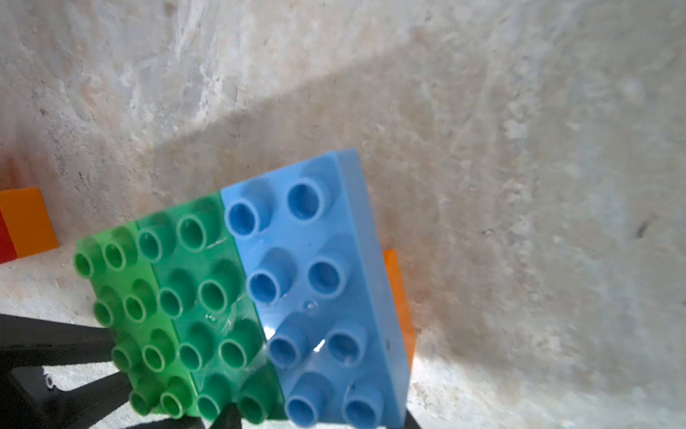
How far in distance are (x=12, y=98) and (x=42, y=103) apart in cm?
2.5

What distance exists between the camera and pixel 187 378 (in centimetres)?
10.8

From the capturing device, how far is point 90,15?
128 millimetres

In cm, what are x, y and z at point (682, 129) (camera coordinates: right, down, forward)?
(7.9, -1.8, 8.5)

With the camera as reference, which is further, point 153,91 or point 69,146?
point 69,146

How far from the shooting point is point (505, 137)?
3.73 inches

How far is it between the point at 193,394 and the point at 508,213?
0.391ft

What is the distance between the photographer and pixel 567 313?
0.098 meters

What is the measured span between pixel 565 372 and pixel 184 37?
0.167m

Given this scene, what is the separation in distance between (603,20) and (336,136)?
2.76 inches

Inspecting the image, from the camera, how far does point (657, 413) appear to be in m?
0.097

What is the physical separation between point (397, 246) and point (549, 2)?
2.78 inches

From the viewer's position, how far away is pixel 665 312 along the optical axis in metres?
0.092

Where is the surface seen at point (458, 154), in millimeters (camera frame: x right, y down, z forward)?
(33, -16, 99)

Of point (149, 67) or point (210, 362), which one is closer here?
point (210, 362)

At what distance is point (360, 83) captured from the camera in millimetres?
102

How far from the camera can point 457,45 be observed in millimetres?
94

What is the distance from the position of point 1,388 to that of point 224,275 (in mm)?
123

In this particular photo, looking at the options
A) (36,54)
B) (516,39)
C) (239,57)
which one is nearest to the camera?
(516,39)

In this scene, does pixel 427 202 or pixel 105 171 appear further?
pixel 105 171

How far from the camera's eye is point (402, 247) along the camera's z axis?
0.354 ft

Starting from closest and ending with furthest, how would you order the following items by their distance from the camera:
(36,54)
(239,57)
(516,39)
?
(516,39) → (239,57) → (36,54)

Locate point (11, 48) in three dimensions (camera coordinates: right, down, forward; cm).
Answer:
(-16.5, -7.7, 14.6)
